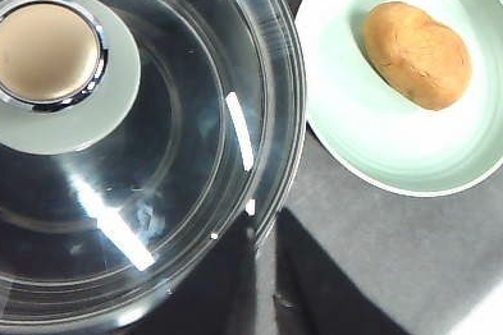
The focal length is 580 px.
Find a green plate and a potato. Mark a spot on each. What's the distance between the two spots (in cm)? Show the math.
Green plate: pixel (408, 150), depth ≈ 46.6 cm
Potato: pixel (417, 54), depth ≈ 43.1 cm
Offset across the image ≈ 7.5 cm
Depth offset = 46.6 - 43.1 = 3.5 cm
Total distance = √(offset across the image² + depth offset²) = √(7.5² + 3.5²) = 8.3 cm
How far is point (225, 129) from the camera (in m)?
0.38
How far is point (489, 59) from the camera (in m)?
0.50
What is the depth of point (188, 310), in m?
0.09
